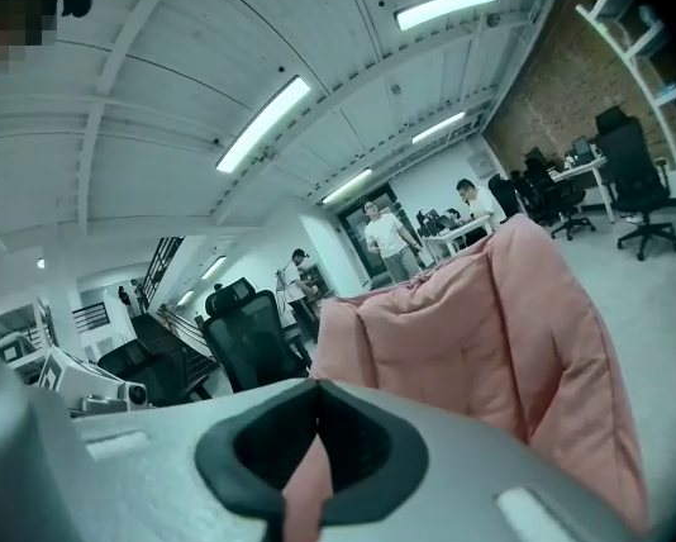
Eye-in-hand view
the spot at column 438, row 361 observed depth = 0.42 m.
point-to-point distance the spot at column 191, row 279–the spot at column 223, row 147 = 3.78 m.
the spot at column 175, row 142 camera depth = 1.41 m.
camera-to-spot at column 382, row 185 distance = 4.87 m.
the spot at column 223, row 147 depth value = 1.90 m.
